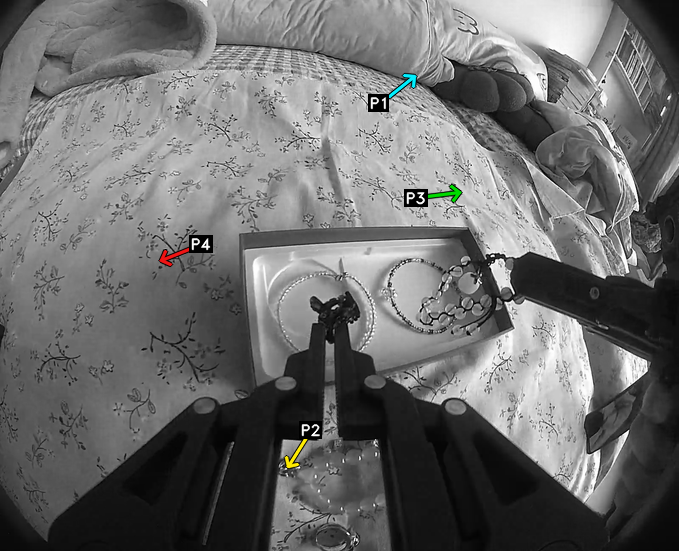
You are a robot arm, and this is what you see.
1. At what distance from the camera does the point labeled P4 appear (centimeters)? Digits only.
17.7
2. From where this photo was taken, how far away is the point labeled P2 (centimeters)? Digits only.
13.1
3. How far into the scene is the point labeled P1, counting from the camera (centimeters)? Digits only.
51.4
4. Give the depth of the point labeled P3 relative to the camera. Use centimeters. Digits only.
35.0
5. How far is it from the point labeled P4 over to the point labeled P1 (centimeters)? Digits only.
68.9
